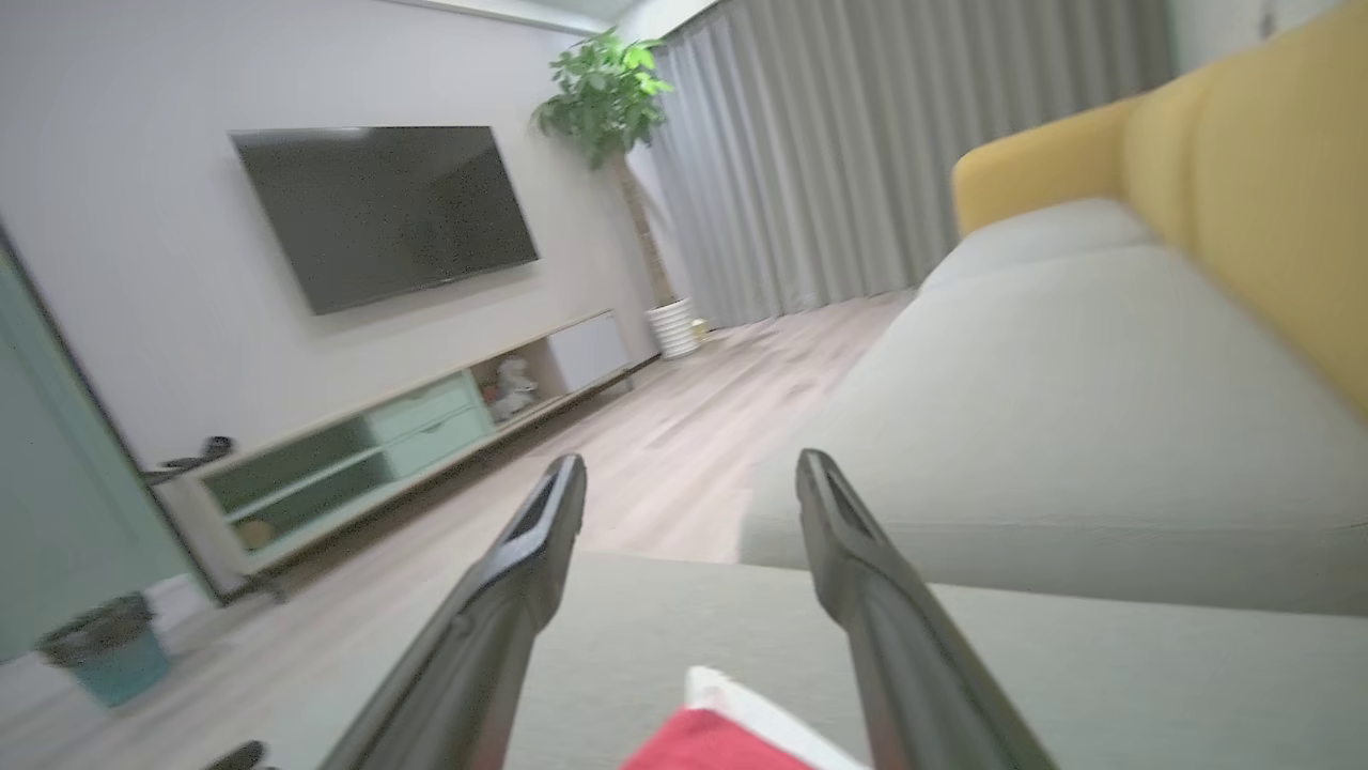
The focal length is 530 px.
Query: If you were moving the TV instead, would you move it right or left, as the camera sees it, to put it dead centre?
Result: right
Query: If the TV were in the middle of the frame, which direction, right or left, would the camera turn to put the green potted plant there instead?
Result: right
